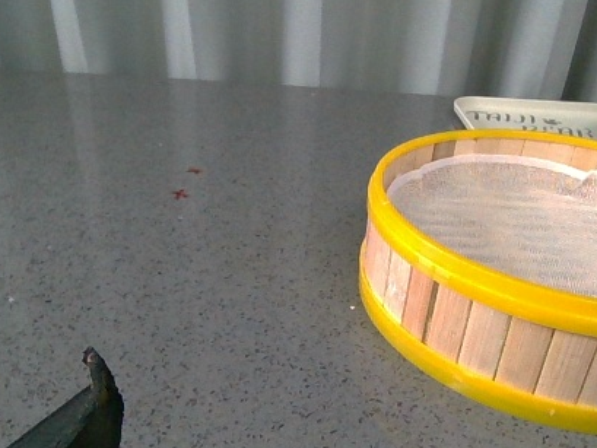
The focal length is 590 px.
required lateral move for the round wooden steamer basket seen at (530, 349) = right
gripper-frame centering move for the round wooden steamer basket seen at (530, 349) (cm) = 8.6 right, 8.2 down
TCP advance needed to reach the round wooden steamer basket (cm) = 12.1
